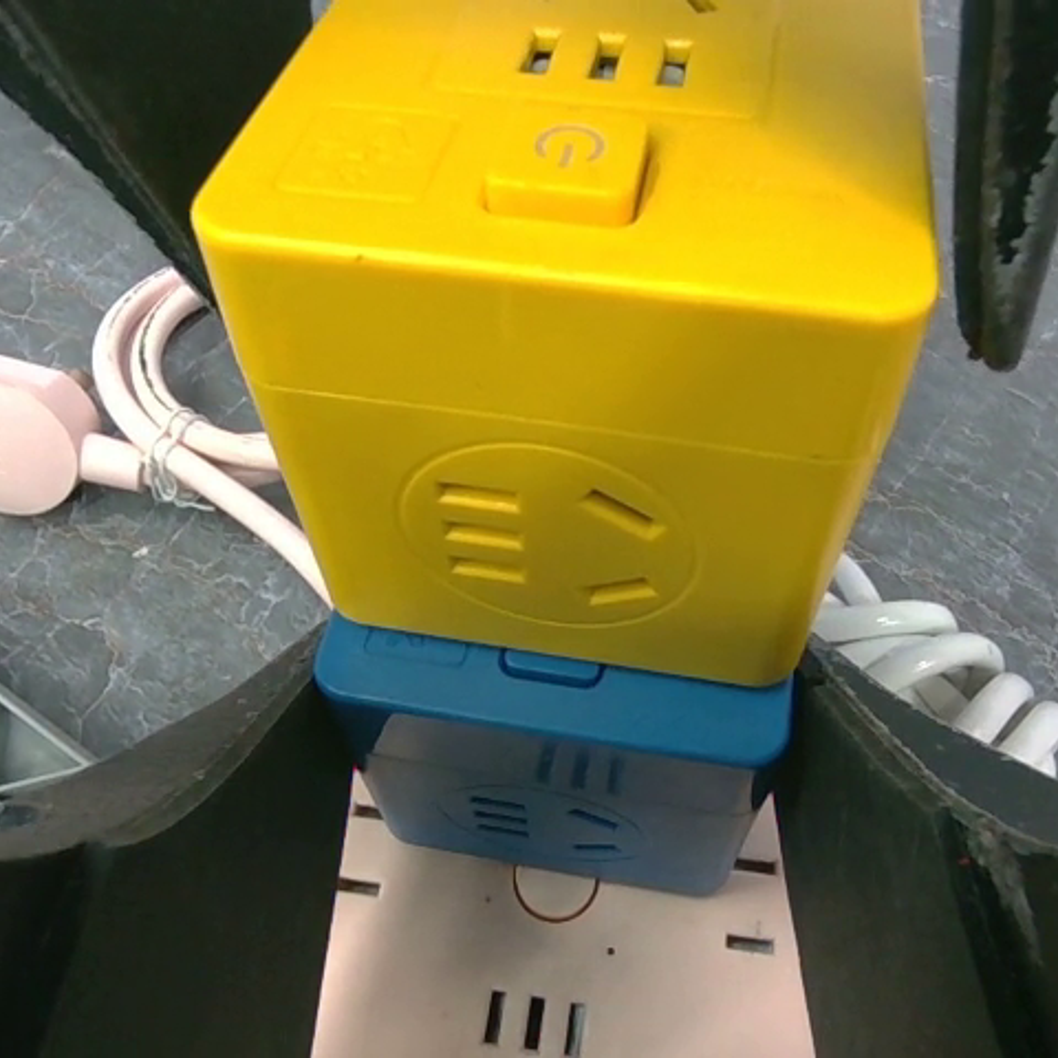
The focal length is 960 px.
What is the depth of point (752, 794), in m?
0.119
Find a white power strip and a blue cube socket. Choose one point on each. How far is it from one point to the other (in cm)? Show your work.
White power strip: pixel (463, 979), depth ≈ 15.3 cm
Blue cube socket: pixel (567, 765), depth ≈ 12.1 cm
Offset in the image plane ≈ 4.6 cm
Depth offset = 15.3 − 12.1 = 3.2 cm
Straight-line distance = √(offset in the image plane² + depth offset²) = √(4.6² + 3.2²) = 5.6 cm
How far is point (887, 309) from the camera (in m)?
0.068
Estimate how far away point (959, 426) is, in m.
0.252
